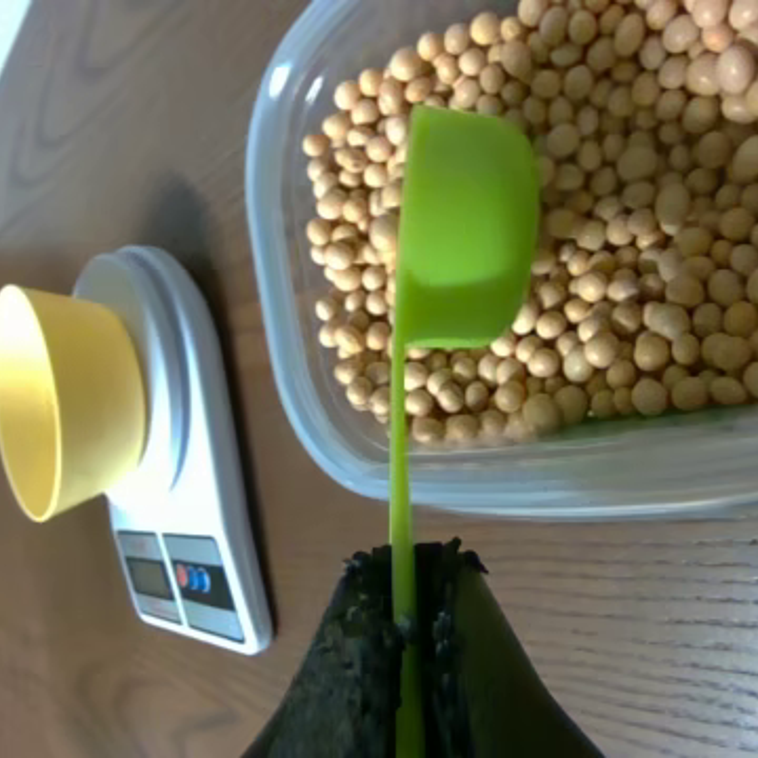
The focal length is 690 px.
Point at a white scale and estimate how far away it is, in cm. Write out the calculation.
Pixel: (177, 502)
Endpoints: (129, 246), (203, 640)
Span in the image = √((203 − 129)² + (640 − 246)²) = 401 px
Real span ≈ 21.5 cm
Distance = focal length × real span ÷ span in the image = 690 × 21.5 ÷ 401 = 37.0 cm
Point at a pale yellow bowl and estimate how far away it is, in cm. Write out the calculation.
Pixel: (66, 377)
Endpoints: (58, 295), (79, 504)
Span in the image = √((79 − 58)² + (504 − 295)²) = 210 px
Real span ≈ 10.1 cm
Distance = focal length × real span ÷ span in the image = 690 × 10.1 ÷ 210 = 33.2 cm
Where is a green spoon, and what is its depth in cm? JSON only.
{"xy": [468, 207], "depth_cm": 12.1}
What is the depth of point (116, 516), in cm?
43.0
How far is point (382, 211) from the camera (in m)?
0.171
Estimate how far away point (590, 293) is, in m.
0.141
